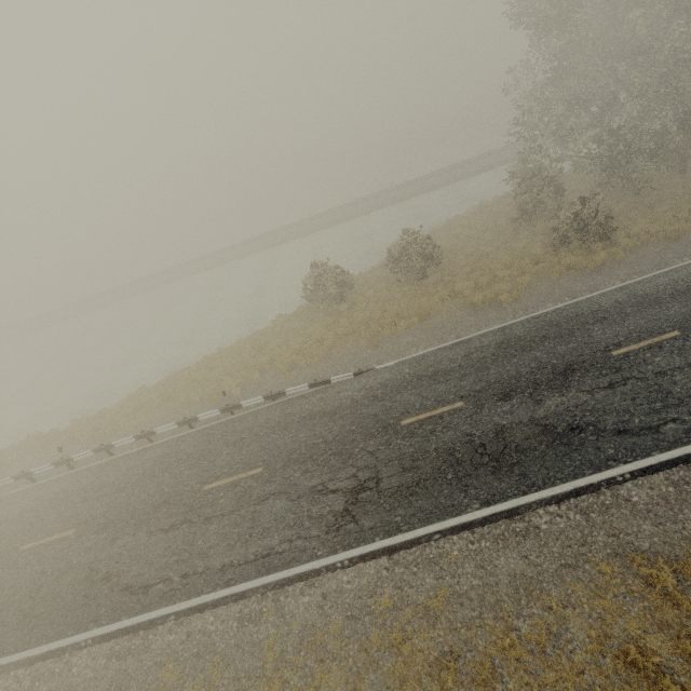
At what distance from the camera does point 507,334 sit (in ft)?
46.3

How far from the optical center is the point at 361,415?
12898mm

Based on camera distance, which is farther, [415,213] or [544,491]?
[415,213]

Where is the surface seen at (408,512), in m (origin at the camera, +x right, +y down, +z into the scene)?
(1.73, 4.57, 9.46)

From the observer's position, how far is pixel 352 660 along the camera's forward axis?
24.4ft

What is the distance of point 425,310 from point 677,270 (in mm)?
10101

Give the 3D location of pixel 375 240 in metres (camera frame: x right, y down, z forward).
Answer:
(2.65, -9.41, 30.89)

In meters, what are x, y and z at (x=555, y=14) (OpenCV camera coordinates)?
(10.55, -16.63, 17.36)

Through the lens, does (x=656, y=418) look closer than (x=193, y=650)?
No

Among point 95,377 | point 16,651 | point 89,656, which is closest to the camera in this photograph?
point 89,656

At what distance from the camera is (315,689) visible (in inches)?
285

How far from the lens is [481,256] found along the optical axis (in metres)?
20.1

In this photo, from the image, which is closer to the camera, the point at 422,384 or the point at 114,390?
the point at 422,384

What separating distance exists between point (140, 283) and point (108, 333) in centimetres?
1034

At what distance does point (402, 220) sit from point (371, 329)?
63.9ft

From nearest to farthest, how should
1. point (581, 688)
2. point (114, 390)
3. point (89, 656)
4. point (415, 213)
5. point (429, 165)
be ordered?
point (581, 688)
point (89, 656)
point (114, 390)
point (415, 213)
point (429, 165)

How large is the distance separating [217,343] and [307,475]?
14.9 m

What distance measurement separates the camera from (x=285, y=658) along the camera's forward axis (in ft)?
25.7

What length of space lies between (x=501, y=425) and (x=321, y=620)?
282 inches
